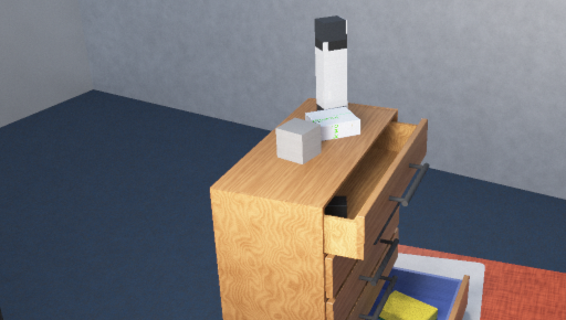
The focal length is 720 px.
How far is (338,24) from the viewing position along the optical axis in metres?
1.333

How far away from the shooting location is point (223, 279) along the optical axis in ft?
4.089

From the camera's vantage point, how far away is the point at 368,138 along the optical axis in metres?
1.321

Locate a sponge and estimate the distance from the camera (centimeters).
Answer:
(408,313), 149.0 centimeters

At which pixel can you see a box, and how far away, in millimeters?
(335, 123), 1316 millimeters

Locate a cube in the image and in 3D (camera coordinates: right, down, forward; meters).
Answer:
[299,140], at (0.027, -0.033, 1.220)

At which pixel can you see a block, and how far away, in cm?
[337,206], 120.1 cm

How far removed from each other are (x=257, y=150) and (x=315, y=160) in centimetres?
11.3

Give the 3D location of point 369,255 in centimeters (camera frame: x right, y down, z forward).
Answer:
(16.3, 18.1, 135.6)

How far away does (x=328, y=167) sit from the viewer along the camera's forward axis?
48.15 inches

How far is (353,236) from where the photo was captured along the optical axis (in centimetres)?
111.2

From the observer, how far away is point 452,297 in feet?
5.102

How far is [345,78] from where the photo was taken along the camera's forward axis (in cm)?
138.5

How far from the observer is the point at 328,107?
1.396 metres

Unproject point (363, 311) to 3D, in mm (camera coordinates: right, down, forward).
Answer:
(153, 290, 1372)
